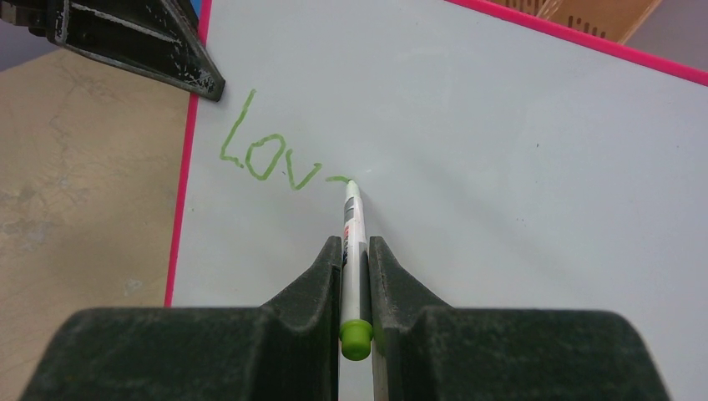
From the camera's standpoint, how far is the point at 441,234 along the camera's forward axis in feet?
0.747

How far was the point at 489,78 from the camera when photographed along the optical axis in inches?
7.65

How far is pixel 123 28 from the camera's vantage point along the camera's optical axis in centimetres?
19.6

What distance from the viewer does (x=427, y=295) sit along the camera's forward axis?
0.087 meters

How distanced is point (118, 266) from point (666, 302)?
0.439 m

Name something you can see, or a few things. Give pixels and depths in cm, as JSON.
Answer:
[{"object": "white marker", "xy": [352, 225], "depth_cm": 16.5}]

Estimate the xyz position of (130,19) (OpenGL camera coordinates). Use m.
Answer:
(-0.124, 0.101, -0.193)

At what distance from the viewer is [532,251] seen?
223 mm

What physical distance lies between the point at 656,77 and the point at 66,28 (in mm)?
306

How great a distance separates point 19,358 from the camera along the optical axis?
0.296 meters

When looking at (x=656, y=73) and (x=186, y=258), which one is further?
(x=186, y=258)

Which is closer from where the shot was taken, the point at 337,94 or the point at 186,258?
the point at 337,94

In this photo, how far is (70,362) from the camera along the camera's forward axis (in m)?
0.032

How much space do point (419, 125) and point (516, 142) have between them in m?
0.055

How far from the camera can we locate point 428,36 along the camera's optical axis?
0.631 ft

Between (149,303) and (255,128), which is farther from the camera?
(149,303)

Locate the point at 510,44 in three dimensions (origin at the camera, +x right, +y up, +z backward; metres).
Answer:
(0.078, 0.085, -0.188)

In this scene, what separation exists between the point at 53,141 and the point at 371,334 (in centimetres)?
46.9
